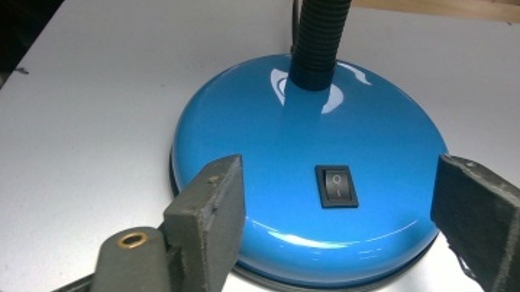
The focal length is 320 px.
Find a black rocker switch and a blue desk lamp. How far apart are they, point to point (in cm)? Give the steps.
Black rocker switch: at (335, 185), depth ≈ 13.3 cm
Blue desk lamp: at (338, 142), depth ≈ 15.0 cm
Gap across the image ≈ 2.0 cm
Depth gap = 15.0 - 13.3 = 1.7 cm
Straight-line distance = √(gap across the image² + depth gap²) = √(2.0² + 1.7²) = 2.6 cm
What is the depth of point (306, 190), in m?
0.131
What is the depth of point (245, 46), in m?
0.231
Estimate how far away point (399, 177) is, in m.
0.144
